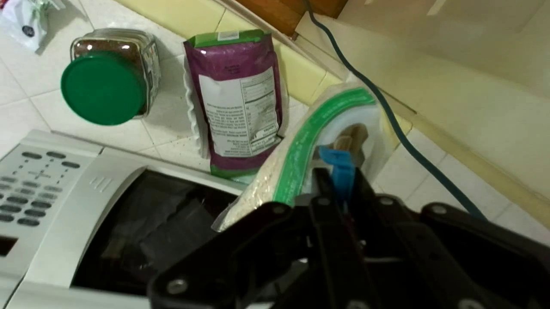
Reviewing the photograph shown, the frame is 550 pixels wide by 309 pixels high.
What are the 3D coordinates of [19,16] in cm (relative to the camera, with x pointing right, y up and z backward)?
(-27.6, 14.8, -33.7)

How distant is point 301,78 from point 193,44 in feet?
0.50

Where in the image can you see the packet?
(296,159)

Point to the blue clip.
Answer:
(337, 156)

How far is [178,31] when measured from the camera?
1.235ft

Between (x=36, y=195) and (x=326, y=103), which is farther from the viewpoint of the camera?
(x=36, y=195)

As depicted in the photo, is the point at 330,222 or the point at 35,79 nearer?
the point at 330,222

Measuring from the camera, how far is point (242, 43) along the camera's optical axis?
340 mm

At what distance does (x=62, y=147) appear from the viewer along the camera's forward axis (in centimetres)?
37.4

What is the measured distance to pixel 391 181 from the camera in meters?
0.52

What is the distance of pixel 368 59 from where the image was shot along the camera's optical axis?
0.74m

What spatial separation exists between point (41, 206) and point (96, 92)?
0.12 meters

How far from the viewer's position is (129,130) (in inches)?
16.77

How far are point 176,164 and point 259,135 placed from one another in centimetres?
14.1

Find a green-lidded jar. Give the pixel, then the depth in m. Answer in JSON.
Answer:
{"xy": [103, 88], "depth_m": 0.282}

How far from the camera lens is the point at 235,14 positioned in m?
0.38

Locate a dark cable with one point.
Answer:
(407, 143)

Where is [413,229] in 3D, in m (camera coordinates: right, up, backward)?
(0.044, -0.024, -0.102)

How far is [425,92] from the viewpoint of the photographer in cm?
53.9

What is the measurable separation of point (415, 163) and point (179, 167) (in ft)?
1.15

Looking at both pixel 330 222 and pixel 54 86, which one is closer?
pixel 330 222

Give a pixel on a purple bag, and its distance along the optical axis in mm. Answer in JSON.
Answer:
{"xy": [236, 107], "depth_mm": 381}
